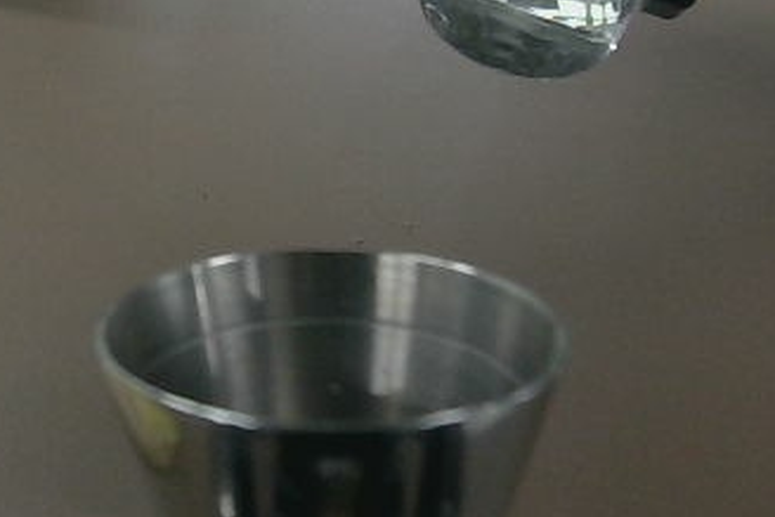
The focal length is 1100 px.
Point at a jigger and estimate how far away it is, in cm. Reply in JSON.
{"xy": [329, 404], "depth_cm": 17.1}
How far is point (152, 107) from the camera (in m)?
0.717
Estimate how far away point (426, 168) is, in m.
0.646
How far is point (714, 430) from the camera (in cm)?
46.1
